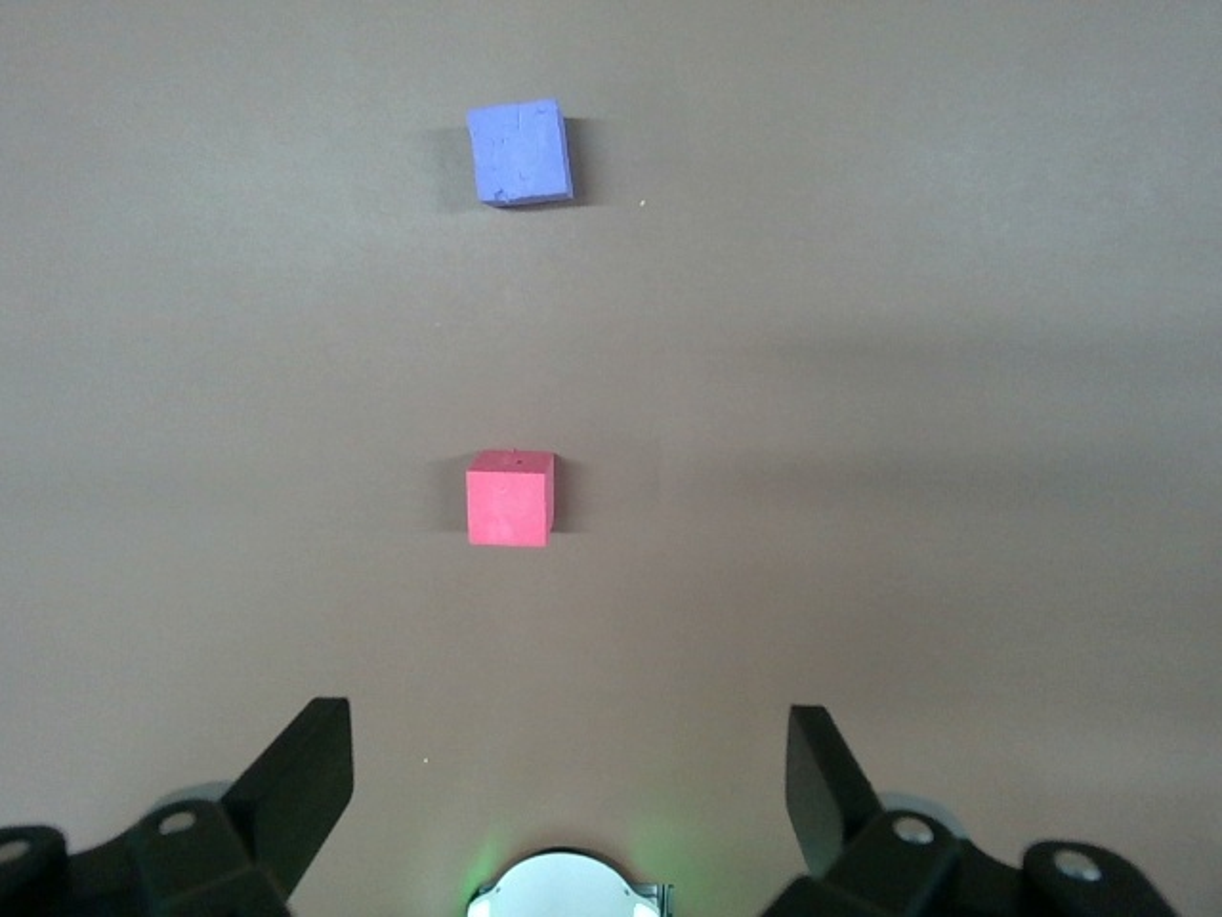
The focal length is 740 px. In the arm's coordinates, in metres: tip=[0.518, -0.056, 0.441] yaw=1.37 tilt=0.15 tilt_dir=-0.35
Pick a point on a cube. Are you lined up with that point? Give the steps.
Cube: at (520, 144)
Spot straight below the gripper: (615, 414)
Offset right in the picture ≈ -0.058 m
Offset up in the picture ≈ 0.195 m
Picture right, in the arm's axes = (cos(yaw), sin(yaw)) = (cos(1.37), sin(1.37)) = (0.199, 0.980)
Picture up, in the arm's axes = (-sin(yaw), cos(yaw)) = (-0.980, 0.199)
Move = offset right · picture right + offset up · picture up = -0.058 · (0.199, 0.980) + 0.195 · (-0.980, 0.199) = (-0.203, -0.018) m
New position = tip + move = (0.518, -0.056) + (-0.203, -0.018) = (0.315, -0.074) m
Length of the move = √((-0.203)² + (-0.018)²) = 0.204 m
Lined up (within 0.02 m)? 0.204 ≥ 0.02, so no
